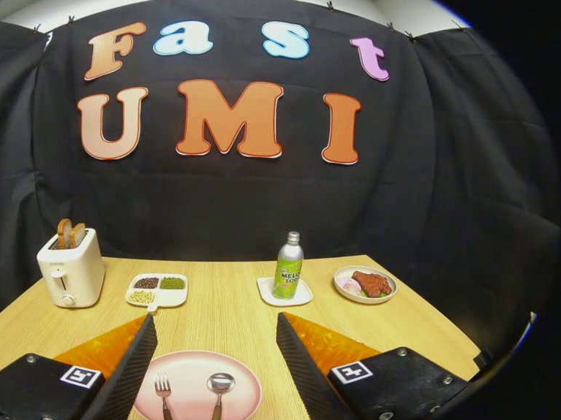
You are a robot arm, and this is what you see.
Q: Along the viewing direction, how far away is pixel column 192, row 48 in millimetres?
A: 662 mm.
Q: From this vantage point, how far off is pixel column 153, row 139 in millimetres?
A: 700 mm.
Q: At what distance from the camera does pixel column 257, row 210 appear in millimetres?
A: 830 mm.
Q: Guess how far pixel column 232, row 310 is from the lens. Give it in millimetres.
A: 501 mm.
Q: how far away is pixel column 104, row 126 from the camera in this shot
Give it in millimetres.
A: 641 mm.
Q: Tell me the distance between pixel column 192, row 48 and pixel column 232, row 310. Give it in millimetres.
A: 1005 mm.
